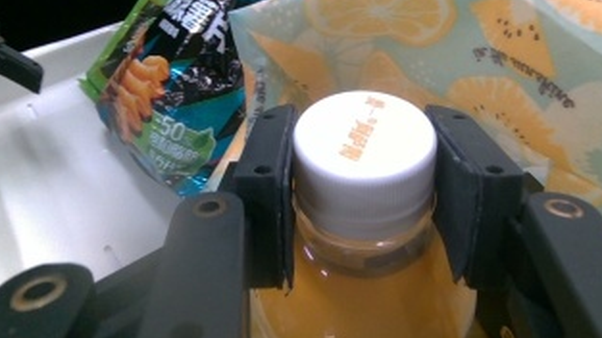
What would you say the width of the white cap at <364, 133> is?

A gripper closing on the white cap at <364, 133> needs an opening of about 2.8 centimeters.

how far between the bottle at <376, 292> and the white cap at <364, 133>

The segment joining the bottle at <376, 292> and the white cap at <364, 133> has a length of 3.4 centimeters.

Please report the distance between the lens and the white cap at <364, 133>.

Looking through the camera, the white cap at <364, 133> is about 9.0 centimeters away.

